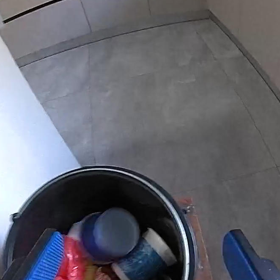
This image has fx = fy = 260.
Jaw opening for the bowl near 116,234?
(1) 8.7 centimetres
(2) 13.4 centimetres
1
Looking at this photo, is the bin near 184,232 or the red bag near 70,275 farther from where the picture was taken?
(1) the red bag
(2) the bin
1
